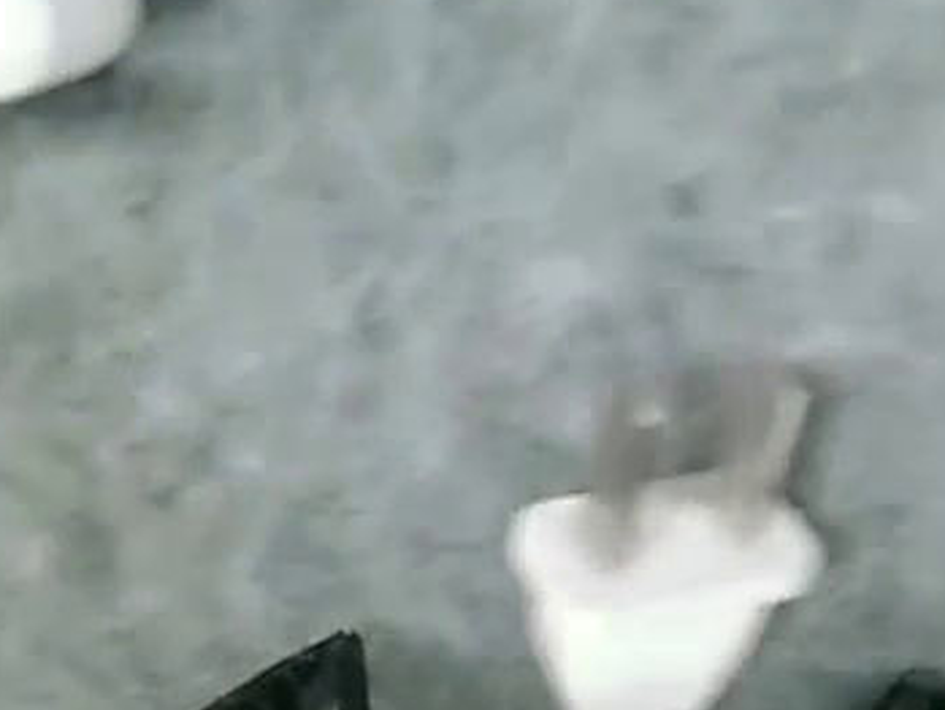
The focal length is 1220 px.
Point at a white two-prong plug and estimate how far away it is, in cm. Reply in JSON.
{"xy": [651, 578], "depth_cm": 11.1}
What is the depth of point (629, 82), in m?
0.094
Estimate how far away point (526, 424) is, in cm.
10.8
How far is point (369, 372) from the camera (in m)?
0.107
